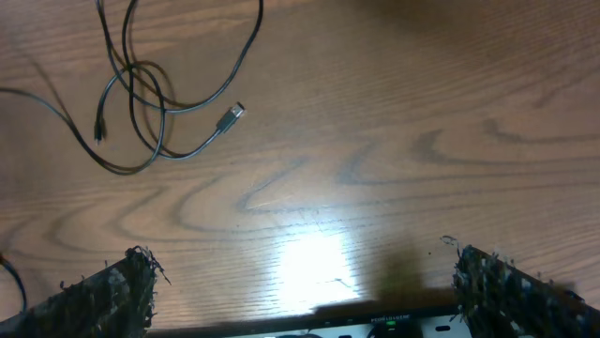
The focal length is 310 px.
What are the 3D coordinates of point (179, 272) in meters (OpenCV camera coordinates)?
(-0.163, 0.145, 0.420)

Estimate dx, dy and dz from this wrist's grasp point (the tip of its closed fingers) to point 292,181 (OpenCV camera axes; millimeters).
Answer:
(-6, -18, 286)

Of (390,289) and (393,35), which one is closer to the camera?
(393,35)

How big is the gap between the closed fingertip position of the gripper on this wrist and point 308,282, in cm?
31.5

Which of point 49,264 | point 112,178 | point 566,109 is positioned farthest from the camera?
point 49,264

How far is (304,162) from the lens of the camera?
1.234 ft

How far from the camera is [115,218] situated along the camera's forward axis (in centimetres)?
43.0

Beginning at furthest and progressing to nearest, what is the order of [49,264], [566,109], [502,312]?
1. [49,264]
2. [566,109]
3. [502,312]

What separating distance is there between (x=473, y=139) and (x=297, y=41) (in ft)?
0.763

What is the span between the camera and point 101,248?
1.440 feet

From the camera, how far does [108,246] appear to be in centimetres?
43.6

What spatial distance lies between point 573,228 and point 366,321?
25.1 centimetres

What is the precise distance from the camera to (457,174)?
34.6 centimetres

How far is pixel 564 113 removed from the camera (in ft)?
1.057

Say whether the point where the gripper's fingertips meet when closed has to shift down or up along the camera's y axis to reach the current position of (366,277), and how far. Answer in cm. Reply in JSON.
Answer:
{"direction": "down", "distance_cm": 10.0}

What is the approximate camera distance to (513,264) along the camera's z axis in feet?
1.128

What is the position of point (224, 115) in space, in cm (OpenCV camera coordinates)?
(-9.2, -6.6, 38.6)

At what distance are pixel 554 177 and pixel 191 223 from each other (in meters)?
0.436

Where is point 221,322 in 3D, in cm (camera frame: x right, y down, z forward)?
(-10.4, 21.2, 41.5)

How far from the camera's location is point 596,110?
0.317 m

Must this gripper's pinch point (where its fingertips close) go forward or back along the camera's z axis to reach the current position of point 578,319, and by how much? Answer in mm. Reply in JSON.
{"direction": "back", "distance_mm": 35}

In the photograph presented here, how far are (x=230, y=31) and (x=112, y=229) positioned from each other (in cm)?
32.0

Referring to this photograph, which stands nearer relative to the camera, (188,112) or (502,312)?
(502,312)

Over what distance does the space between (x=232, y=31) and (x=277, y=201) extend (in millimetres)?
219

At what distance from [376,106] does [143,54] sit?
309 mm

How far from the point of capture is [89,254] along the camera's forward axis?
443 mm

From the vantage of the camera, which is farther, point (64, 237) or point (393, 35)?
point (64, 237)
